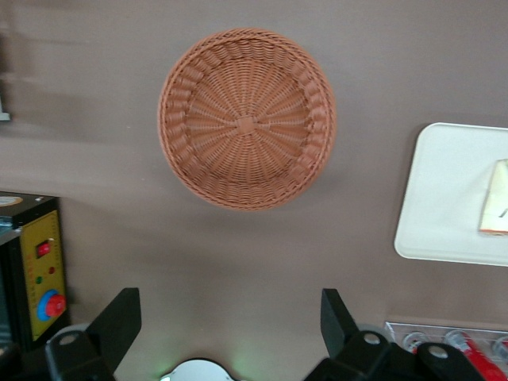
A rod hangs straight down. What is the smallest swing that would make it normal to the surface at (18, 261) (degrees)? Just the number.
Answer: 81
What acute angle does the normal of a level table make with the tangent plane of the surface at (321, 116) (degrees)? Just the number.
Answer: 27
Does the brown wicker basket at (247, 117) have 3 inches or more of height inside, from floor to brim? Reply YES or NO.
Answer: NO
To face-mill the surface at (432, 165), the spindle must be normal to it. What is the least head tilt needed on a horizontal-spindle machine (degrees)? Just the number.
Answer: 90
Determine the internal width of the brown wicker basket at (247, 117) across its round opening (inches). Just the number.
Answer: 11
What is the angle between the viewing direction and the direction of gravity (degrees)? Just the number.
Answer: 15
